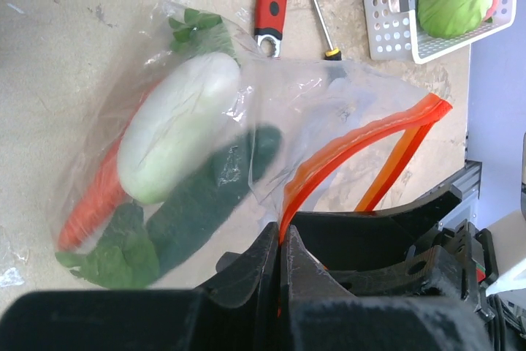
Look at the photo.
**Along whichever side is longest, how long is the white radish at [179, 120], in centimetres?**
Approximately 13 centimetres.

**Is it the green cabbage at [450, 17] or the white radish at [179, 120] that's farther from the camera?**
Probably the green cabbage.

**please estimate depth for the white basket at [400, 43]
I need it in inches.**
Roughly 16 inches from the viewpoint.

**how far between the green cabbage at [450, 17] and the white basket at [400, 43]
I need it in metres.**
Straight line: 0.11 metres.

